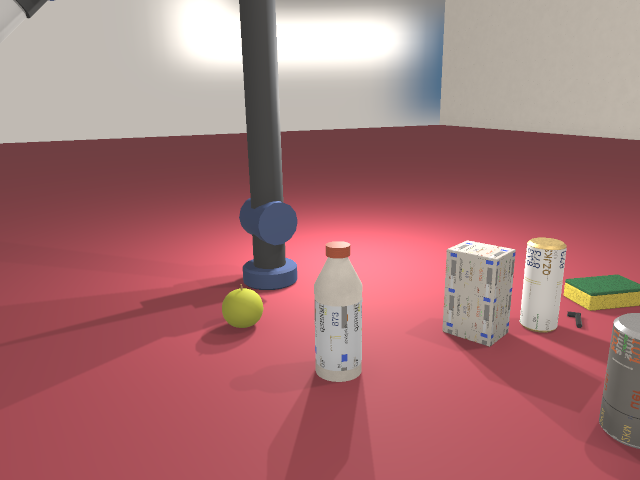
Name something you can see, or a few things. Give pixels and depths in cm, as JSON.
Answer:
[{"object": "can", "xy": [542, 284], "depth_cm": 74.8}, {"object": "box", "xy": [478, 291], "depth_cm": 72.3}]

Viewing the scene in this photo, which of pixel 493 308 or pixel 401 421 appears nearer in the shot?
pixel 401 421

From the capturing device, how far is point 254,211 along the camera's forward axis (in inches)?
36.80

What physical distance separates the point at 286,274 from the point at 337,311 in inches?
13.59

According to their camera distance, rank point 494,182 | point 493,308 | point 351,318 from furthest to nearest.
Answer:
point 494,182 → point 493,308 → point 351,318

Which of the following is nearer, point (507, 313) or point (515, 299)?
point (507, 313)

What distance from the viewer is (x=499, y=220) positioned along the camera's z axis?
1447mm

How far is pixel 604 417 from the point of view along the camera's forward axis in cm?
53.9

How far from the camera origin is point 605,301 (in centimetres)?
84.3

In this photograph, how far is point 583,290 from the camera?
85.3cm

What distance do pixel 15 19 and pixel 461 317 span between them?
29.01 inches

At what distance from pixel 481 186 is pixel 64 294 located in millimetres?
1520

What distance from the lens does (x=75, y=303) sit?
90.7 centimetres

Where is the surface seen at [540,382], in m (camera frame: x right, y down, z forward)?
(0.271, 0.175, 0.639)

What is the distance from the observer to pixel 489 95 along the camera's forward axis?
16.549ft

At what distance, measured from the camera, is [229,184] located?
2.103 metres

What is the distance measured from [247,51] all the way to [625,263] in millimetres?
860

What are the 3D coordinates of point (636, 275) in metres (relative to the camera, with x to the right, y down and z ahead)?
(0.611, 0.069, 1.002)
